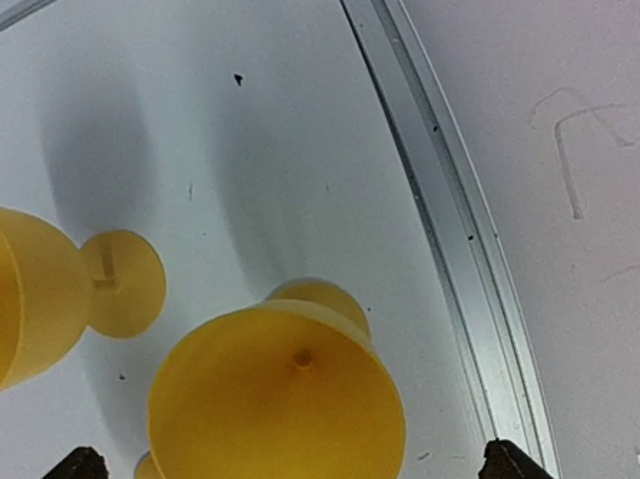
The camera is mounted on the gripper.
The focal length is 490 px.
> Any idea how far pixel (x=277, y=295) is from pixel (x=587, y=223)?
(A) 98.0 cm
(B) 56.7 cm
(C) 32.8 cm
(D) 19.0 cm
(D) 19.0 cm
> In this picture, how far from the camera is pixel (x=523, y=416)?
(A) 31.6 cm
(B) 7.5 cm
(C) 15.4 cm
(A) 31.6 cm
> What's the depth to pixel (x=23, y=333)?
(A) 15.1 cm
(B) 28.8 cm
(A) 15.1 cm
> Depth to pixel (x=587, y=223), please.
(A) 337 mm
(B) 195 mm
(B) 195 mm
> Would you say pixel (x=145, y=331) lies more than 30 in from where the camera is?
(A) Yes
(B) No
(B) No
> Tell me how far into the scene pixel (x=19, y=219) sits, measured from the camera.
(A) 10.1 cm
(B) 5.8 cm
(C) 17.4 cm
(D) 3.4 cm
(C) 17.4 cm
